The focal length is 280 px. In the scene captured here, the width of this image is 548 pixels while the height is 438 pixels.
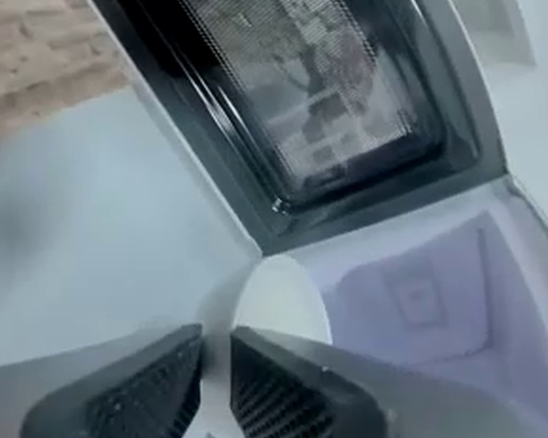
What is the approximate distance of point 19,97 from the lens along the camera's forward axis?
0.72 metres

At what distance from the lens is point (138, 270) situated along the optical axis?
19.3 cm

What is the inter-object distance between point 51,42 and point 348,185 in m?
1.36

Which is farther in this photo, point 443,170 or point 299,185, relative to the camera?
point 299,185

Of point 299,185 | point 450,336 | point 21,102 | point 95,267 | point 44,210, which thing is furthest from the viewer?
point 21,102

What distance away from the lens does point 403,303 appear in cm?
34.4

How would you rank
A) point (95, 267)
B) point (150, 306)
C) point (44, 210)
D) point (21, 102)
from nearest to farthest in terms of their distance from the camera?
1. point (44, 210)
2. point (95, 267)
3. point (150, 306)
4. point (21, 102)

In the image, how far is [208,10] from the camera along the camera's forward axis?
7.70 inches

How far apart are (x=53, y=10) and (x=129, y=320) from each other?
1.51m

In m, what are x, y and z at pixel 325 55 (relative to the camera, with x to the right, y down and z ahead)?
(0.043, -0.123, 0.200)

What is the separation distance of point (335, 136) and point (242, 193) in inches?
3.95

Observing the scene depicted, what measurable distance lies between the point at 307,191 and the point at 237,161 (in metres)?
0.07

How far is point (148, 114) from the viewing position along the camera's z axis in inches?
9.56

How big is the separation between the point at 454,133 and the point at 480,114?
0.077ft

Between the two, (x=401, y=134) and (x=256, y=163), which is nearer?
(x=401, y=134)

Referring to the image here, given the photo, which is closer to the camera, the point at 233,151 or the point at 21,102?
the point at 233,151

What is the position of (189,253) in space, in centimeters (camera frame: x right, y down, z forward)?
(-7.2, 3.1, 24.1)

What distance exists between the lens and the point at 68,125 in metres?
0.17

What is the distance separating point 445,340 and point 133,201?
411 mm

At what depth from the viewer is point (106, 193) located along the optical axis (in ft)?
0.61

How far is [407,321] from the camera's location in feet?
1.21

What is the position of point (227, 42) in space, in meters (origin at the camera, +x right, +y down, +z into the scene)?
(-0.035, -0.147, 0.209)

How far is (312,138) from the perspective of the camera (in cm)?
24.2
